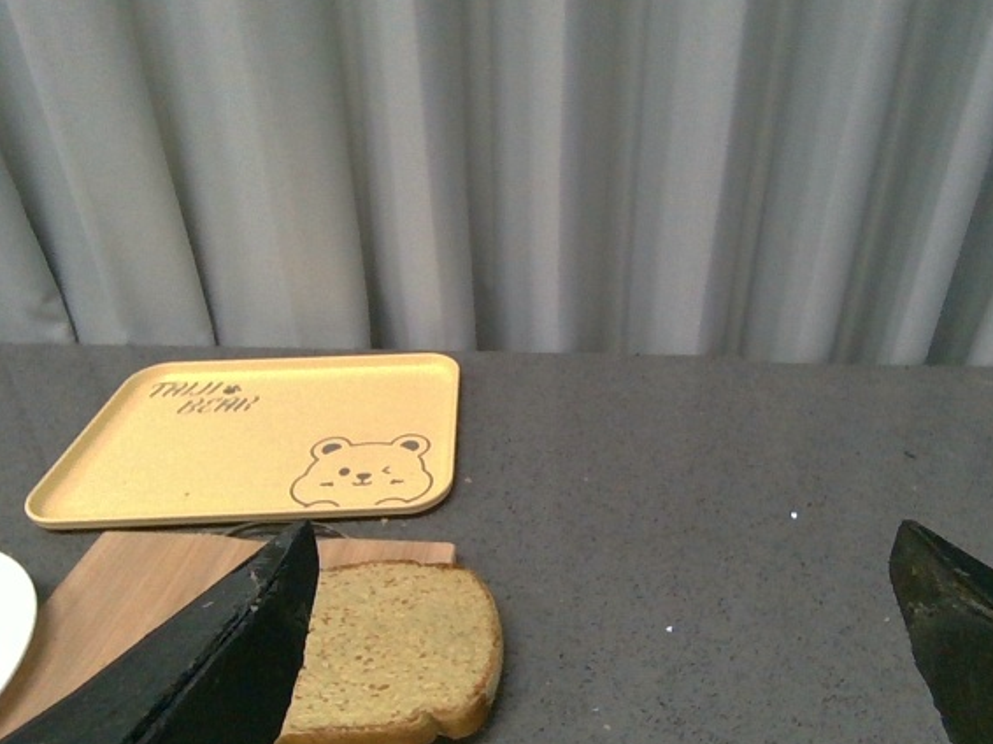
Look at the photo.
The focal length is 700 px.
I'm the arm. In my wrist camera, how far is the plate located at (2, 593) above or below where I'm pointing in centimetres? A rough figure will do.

down by 24

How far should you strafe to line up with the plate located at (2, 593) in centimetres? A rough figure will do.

left by 32

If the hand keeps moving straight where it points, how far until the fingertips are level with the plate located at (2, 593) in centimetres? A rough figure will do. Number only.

21

